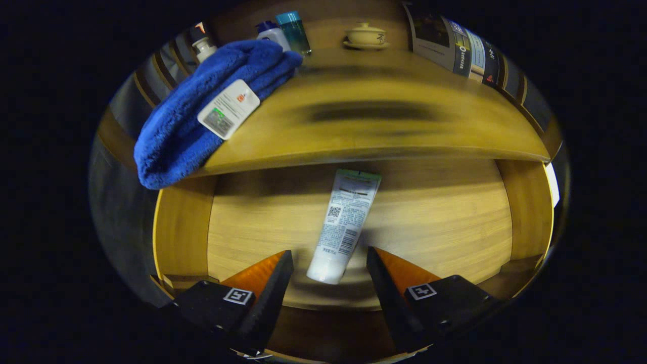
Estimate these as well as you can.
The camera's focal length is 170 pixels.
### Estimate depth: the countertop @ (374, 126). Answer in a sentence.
The distance between the camera and the countertop @ (374, 126) comes out to 3.5 inches.

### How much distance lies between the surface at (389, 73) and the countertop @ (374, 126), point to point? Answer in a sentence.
In the real scene, the surface at (389, 73) and the countertop @ (374, 126) are separated by 4.3 inches, point to point.

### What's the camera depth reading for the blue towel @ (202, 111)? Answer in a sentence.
Along the camera's viewing axis, the blue towel @ (202, 111) is 3.1 inches out.

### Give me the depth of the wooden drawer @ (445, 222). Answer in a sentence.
The camera is separated from the wooden drawer @ (445, 222) by 6.6 inches.

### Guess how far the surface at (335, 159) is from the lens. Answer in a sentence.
The surface at (335, 159) lies at roughly 3.6 inches from the camera.

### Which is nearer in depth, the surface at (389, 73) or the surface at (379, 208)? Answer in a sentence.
From the camera's viewpoint, the closer of the surface at (389, 73) and the surface at (379, 208) is the surface at (389, 73).

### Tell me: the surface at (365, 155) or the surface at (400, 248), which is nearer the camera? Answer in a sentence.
Of the two, the surface at (365, 155) and the surface at (400, 248), the one nearest the camera is the surface at (365, 155).

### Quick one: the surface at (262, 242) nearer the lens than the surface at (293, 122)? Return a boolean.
false

